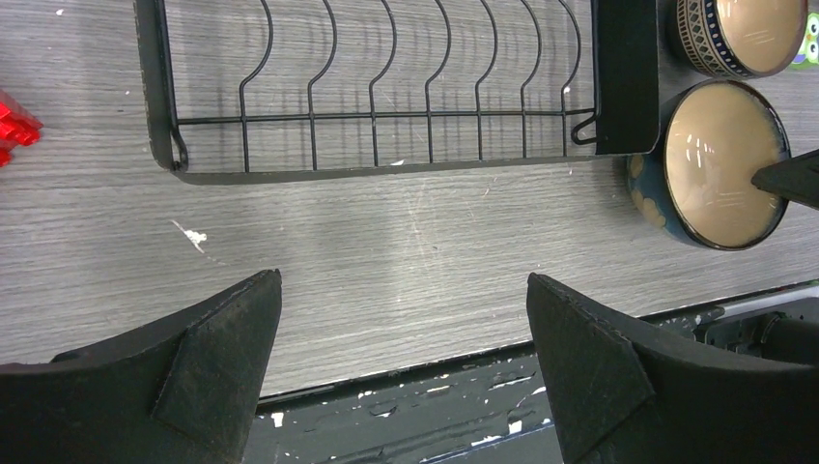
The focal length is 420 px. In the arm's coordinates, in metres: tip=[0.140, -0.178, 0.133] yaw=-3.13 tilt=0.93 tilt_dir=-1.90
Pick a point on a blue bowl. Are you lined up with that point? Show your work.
Blue bowl: pixel (649, 188)
Going straight down, the gripper lands at: (326, 260)
Gap right in the picture ≈ 0.222 m
Gap up in the picture ≈ 0.047 m
Picture right, in the arm's axes = (cos(yaw), sin(yaw)) = (cos(-3.13), sin(-3.13)) = (-1.000, -0.012)
Picture up, in the arm's axes = (-sin(yaw), cos(yaw)) = (0.012, -1.000)
Move = gap right × picture right + gap up × picture up = 0.222 × (-1.000, -0.012) + 0.047 × (0.012, -1.000) = (-0.221, -0.050) m
Goal = tip + move = (0.140, -0.178) + (-0.221, -0.050) = (-0.081, -0.228) m
Distance to move = √((-0.221)² + (-0.050)²) = 0.227 m
Lined up (within 0.02 m)? 0.227 ≥ 0.02, so no
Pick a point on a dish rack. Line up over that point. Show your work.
Dish rack: pixel (621, 115)
Going straight down, the gripper lands at: (326, 260)
Gap right in the picture ≈ 0.195 m
Gap up in the picture ≈ 0.098 m
Picture right, in the arm's axes = (cos(yaw), sin(yaw)) = (cos(-3.13), sin(-3.13)) = (-1.000, -0.012)
Picture up, in the arm's axes = (-sin(yaw), cos(yaw)) = (0.012, -1.000)
Move = gap right × picture right + gap up × picture up = 0.195 × (-1.000, -0.012) + 0.098 × (0.012, -1.000) = (-0.194, -0.100) m
Goal = tip + move = (0.140, -0.178) + (-0.194, -0.100) = (-0.054, -0.278) m
Distance to move = √((-0.194)² + (-0.100)²) = 0.218 m
Lined up to begin with (within 0.02 m)? 0.218 ≥ 0.02, so no
